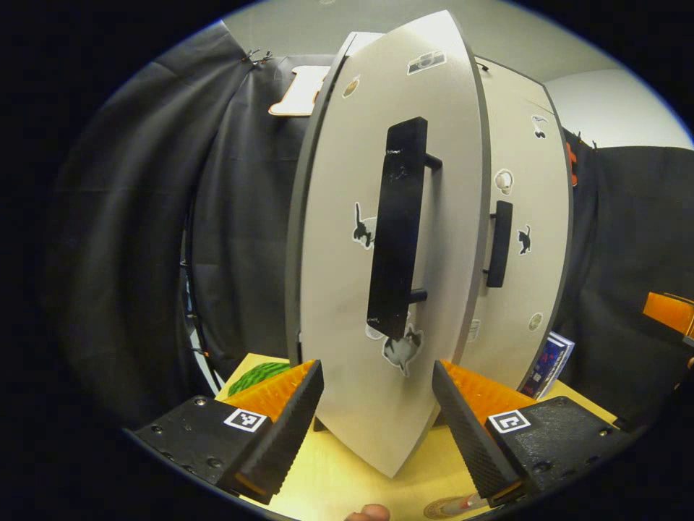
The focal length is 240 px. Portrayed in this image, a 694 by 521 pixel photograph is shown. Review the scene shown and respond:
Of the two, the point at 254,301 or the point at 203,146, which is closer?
the point at 203,146

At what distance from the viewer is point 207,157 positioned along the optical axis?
607mm

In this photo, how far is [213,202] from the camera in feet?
2.21

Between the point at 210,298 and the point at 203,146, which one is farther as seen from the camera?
the point at 210,298

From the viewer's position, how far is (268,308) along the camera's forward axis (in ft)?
2.52

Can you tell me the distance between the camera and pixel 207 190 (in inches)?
25.20

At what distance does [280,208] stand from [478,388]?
0.73m

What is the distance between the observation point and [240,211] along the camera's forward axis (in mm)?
713

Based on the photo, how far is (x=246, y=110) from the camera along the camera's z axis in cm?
62.5

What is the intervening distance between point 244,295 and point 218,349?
0.28 m

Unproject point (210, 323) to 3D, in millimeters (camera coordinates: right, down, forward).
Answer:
(-510, 255, 716)

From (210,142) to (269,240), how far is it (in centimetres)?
46.0

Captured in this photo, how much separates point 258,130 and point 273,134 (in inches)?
2.82

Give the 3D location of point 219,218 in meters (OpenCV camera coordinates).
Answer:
(-0.442, -0.162, 0.696)

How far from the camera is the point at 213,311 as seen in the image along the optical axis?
0.71 m

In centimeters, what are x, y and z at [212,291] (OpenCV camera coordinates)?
(-47.8, 12.0, 70.8)

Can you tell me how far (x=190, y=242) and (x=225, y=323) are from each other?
360mm

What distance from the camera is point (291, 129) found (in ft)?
2.11

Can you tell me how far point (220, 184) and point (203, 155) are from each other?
0.469 ft

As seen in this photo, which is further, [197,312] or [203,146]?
[197,312]

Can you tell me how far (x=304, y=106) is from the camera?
611 mm
